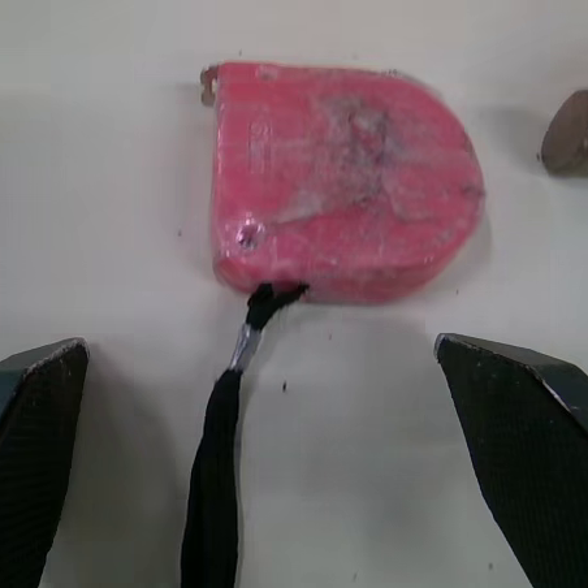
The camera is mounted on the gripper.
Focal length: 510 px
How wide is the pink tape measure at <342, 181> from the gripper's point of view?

2.2 in

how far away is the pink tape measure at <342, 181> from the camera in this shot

4.1 in

